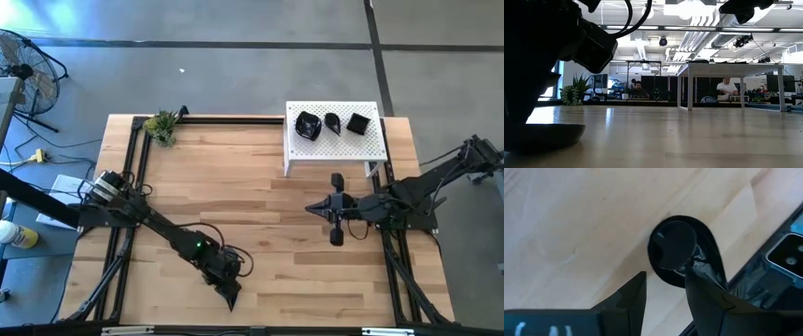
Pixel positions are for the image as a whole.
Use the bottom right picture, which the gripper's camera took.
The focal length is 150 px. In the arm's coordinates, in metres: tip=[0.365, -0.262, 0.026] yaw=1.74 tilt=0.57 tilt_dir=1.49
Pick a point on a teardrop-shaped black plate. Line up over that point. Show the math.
Teardrop-shaped black plate: at (678, 247)
Going straight down, the gripper lands at: (668, 279)
Error right in the image ~ 0.005 m
Error up in the image ~ 0.024 m
Image right, in the arm's axes = (cos(yaw), sin(yaw)) = (cos(1.74), sin(1.74)) = (-0.168, 0.986)
Image up, in the arm's axes = (-sin(yaw), cos(yaw)) = (-0.986, -0.168)
Move = error right * image right + error up * image up = 0.005 * (-0.168, 0.986) + 0.024 * (-0.986, -0.168) = (-0.025, 0.001) m
New position = tip + move = (0.365, -0.262) + (-0.025, 0.001) = (0.340, -0.261) m
Distance to move = sqrt((-0.025)**2 + 0.001**2) = 0.025 m
Lined up before the move (within 0.02 m)? 0.025 >= 0.02, so no
